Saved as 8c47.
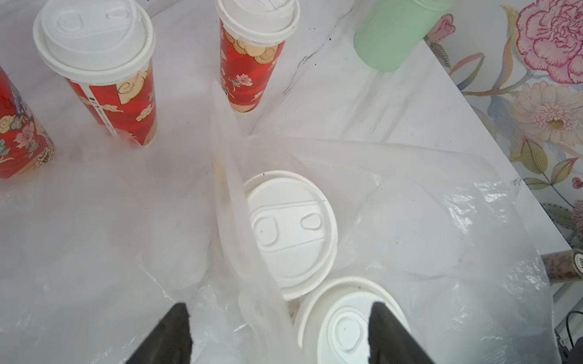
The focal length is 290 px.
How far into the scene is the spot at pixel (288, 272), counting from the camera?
20.9 cm, roughly.

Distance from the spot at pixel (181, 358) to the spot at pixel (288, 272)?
My estimate is 12.2 cm.

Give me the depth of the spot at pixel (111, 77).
Roughly 22.8 cm.

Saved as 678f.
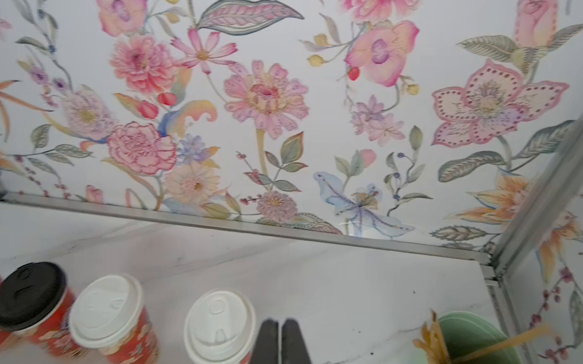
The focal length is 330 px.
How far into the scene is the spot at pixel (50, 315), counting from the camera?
Its depth is about 43.8 cm.

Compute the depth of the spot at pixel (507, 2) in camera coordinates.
41.2 cm, roughly.

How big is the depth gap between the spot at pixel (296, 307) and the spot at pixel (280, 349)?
Depth difference is 52.5 cm.

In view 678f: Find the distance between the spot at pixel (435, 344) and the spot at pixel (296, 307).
Close to 26.5 cm.

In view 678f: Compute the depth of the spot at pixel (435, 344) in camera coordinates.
I'd estimate 40.0 cm.

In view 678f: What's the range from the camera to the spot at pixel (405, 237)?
It's 72.0 cm away.

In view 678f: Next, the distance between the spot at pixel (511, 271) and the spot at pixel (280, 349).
Somewhere around 73.5 cm.

